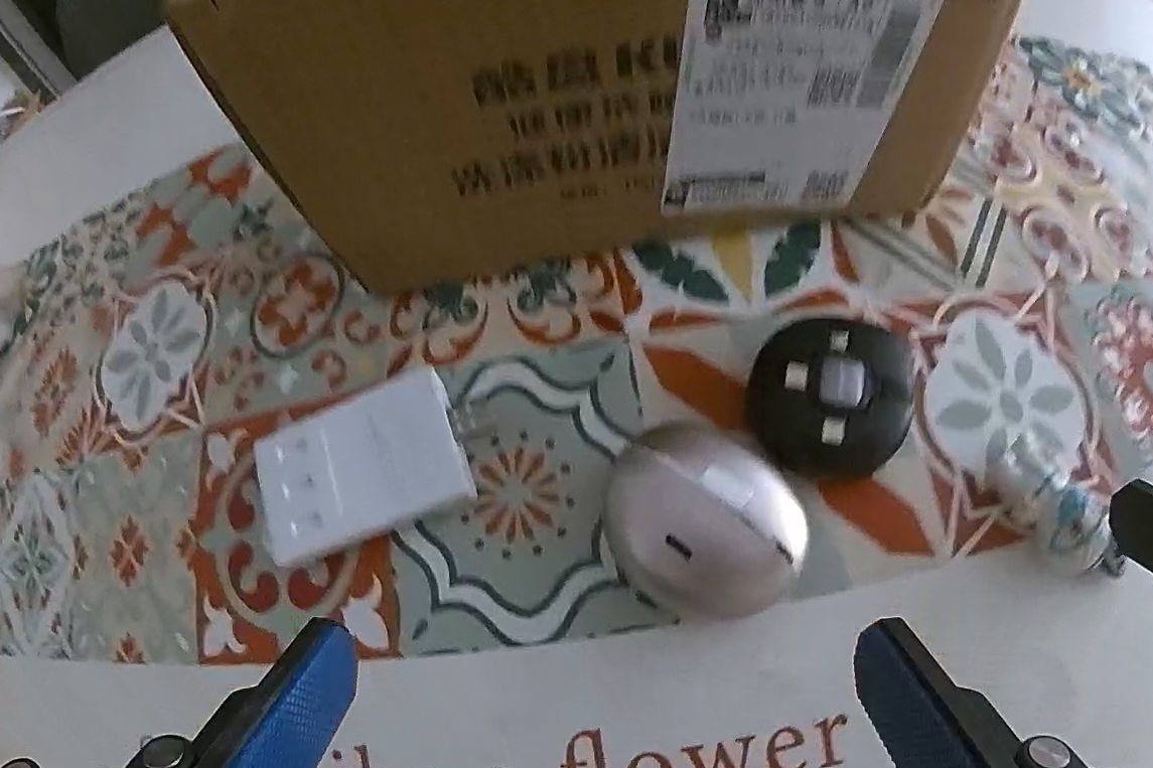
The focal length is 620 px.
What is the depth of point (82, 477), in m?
0.229
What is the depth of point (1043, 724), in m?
0.159
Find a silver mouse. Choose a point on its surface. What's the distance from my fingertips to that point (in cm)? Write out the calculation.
Where the fingertips would meet: at (604, 612), depth ≈ 13.1 cm
Silver mouse: at (704, 522), depth ≈ 16.5 cm
Ahead = object depth - fingertip depth = 16.5 - 13.1 = 3.4 cm
Right of the fingertips ≈ 2.7 cm
Down from the fingertips ≈ -1.5 cm
Total distance = √(ahead² + right² + down²) = √(3.4² + 2.7² + (-1.5)²) = 4.6 cm
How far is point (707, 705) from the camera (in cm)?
17.7
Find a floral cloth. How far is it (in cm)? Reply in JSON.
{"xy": [1124, 264], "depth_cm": 20.9}
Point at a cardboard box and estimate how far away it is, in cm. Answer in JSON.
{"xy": [436, 18], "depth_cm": 11.9}
